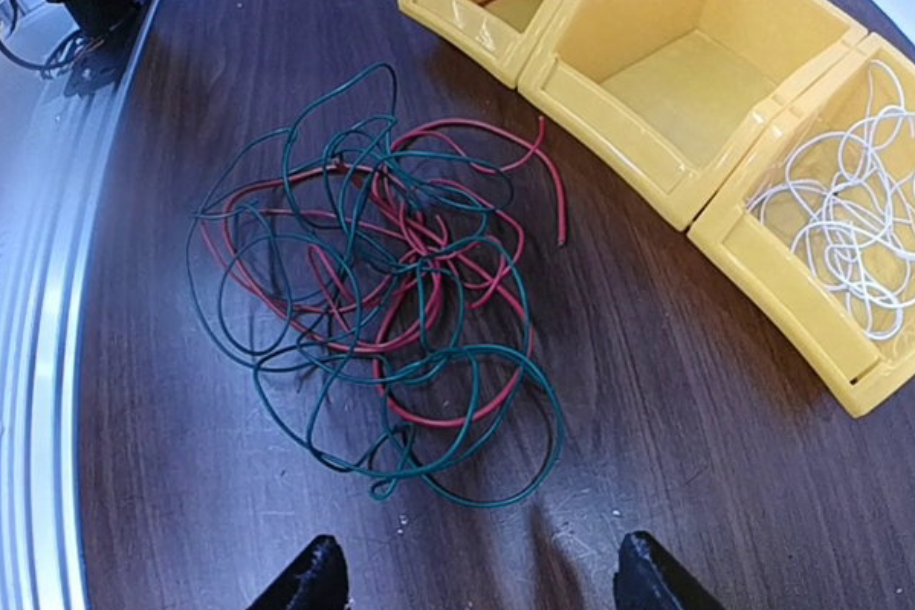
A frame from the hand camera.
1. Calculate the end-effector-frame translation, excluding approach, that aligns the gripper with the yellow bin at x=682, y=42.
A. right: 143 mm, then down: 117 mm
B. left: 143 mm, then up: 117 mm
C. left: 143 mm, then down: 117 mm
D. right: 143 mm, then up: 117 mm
D. right: 143 mm, then up: 117 mm
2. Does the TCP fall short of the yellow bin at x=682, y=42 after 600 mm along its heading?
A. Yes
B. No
B. No
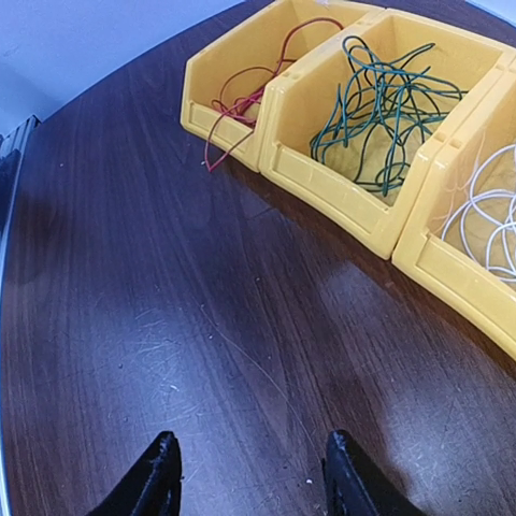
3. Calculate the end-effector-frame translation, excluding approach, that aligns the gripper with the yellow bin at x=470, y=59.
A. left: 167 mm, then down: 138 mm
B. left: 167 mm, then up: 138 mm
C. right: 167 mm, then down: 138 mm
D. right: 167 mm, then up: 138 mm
D. right: 167 mm, then up: 138 mm
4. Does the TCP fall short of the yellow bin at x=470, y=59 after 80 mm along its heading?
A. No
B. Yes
B. Yes
